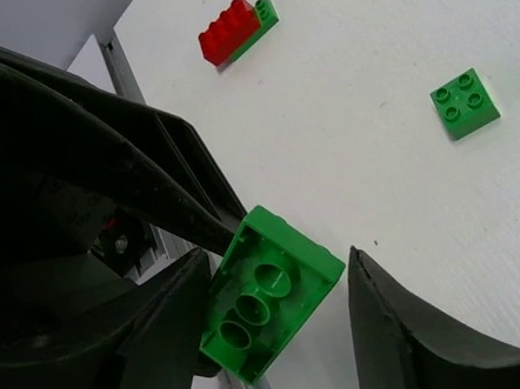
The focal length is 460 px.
(1) A helper must lay a rope straight from the camera to one object. Which requires the shortest rope, the green lego near column 275, row 275 or the small green brick near column 265, row 8?
A. the small green brick
B. the green lego
Solution: B
(2) Were both items moved onto the same ray from the camera without changing their distances, which would be the occluder, the green lego near column 275, row 275 or the small green brick near column 265, row 8?
A. the small green brick
B. the green lego
Solution: B
